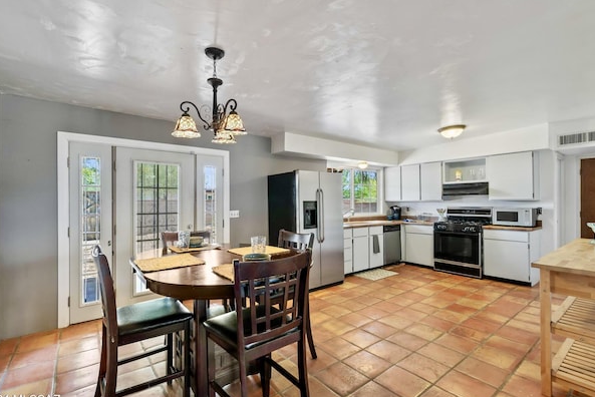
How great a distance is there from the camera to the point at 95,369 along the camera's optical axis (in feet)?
7.14

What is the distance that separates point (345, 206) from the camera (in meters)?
5.88

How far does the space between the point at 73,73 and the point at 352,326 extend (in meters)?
3.39

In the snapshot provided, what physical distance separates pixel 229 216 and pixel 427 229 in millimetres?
3653

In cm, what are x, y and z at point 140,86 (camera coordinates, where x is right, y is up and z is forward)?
(-142, 101, 259)

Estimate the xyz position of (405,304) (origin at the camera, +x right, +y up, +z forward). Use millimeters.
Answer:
(1328, -1302, 3505)

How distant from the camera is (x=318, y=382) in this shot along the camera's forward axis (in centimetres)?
201

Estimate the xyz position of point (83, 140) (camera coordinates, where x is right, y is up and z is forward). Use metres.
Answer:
(-2.30, 0.62, 3.05)

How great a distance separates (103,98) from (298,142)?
2.50m

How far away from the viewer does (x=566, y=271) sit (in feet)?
5.75

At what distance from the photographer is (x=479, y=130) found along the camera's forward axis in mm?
4403

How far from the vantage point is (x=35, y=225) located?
9.19 ft

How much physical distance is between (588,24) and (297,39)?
1.79m

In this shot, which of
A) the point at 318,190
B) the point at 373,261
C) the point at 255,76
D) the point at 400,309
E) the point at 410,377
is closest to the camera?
the point at 410,377

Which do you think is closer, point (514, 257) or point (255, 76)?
point (255, 76)

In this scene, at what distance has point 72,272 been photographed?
118 inches

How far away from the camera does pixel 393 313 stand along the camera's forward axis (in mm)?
3231

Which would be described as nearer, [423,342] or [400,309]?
[423,342]

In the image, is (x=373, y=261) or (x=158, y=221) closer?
(x=158, y=221)

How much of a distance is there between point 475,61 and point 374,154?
330 centimetres

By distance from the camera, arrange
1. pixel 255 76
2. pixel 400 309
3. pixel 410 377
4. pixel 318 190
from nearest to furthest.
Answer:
pixel 410 377 → pixel 255 76 → pixel 400 309 → pixel 318 190

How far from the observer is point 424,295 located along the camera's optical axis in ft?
12.6

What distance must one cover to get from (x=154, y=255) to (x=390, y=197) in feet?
16.6
